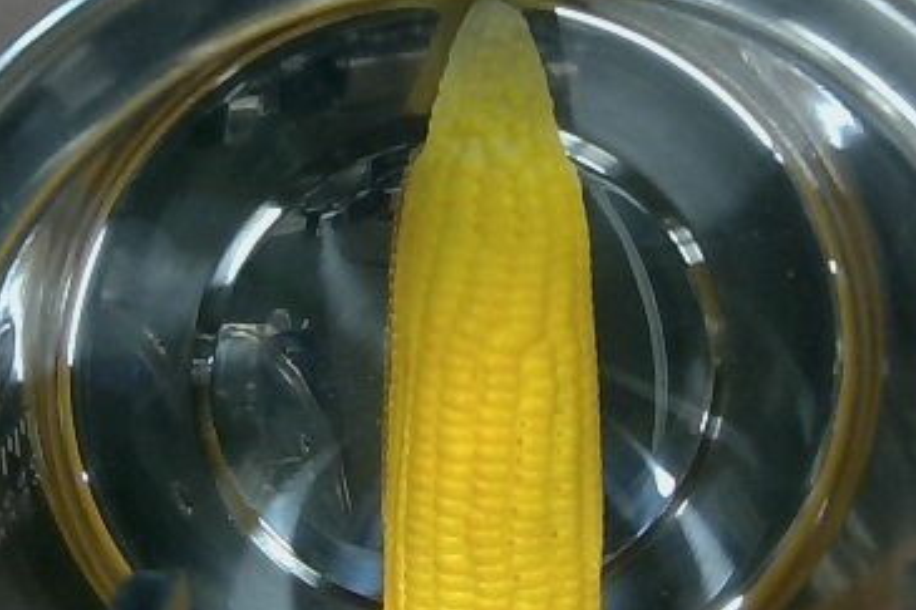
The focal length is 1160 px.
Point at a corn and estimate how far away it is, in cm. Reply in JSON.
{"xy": [495, 485], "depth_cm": 23.5}
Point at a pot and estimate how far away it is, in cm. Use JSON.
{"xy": [99, 355], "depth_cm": 25.7}
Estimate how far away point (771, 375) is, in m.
0.283
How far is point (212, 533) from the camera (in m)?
0.279
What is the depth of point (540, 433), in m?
0.234
